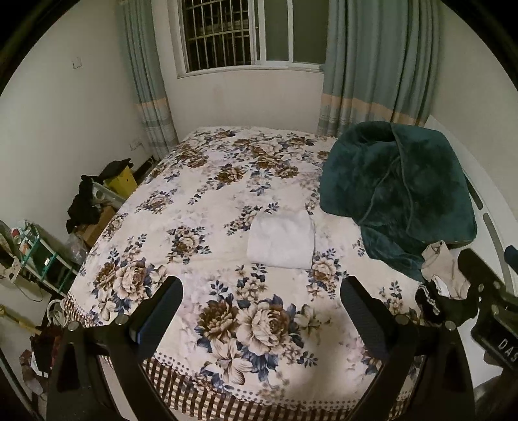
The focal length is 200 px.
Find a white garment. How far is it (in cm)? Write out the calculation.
Position in the image: (281, 239)
Opposite edges: (249, 235), (314, 240)
Apparent size = sqrt((314 - 249)^2 + (240 - 235)^2) = 65 px
True size ≈ 27.1 cm
Distance from the camera = focal length * true size / apparent size = 200 * 27.1 / 65 = 83.4 cm
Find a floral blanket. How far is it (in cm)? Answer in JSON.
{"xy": [258, 341], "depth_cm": 54.5}
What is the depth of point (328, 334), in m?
0.550
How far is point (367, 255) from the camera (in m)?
0.753
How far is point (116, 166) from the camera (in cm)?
149.5
